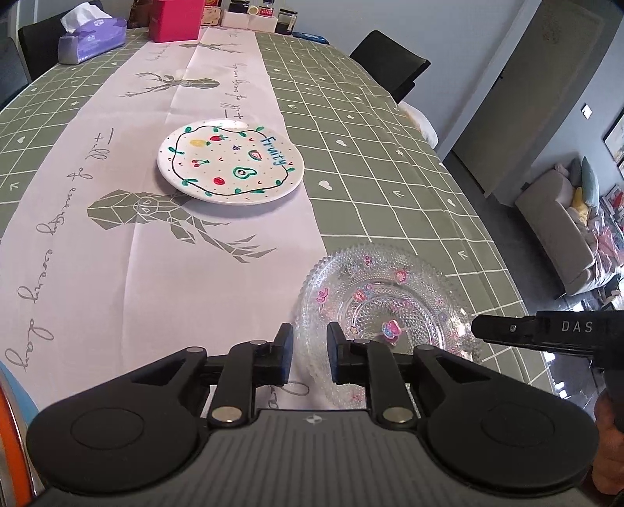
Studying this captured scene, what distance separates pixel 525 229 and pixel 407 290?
2774mm

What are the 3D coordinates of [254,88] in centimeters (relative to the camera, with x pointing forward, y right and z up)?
(41.2, -9.5, 28.2)

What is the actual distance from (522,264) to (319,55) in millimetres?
2053

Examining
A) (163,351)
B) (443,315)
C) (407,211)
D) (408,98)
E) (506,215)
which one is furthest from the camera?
(506,215)

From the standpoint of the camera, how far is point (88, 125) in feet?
0.82

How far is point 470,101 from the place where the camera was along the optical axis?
1214 millimetres

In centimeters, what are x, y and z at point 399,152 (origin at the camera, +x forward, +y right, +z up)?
(40.9, 13.2, 16.4)

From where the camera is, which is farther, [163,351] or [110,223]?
[110,223]

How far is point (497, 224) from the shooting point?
2015mm

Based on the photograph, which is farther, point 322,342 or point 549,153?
point 549,153

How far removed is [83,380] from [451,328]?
25.6cm

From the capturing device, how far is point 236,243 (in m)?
0.22

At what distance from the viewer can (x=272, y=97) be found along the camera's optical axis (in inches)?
16.03

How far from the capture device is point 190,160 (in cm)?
25.6

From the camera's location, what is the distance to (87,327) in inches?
5.68

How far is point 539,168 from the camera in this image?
72.41 inches

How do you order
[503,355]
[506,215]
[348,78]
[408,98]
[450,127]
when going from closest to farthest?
1. [503,355]
2. [348,78]
3. [408,98]
4. [450,127]
5. [506,215]

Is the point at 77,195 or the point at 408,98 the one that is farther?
the point at 408,98

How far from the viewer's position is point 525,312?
0.972ft

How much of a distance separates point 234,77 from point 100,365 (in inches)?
18.83

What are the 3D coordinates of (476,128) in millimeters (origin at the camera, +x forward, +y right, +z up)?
(2317, 1604, 1294)

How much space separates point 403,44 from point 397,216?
1131 millimetres

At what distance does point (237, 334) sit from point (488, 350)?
230 millimetres
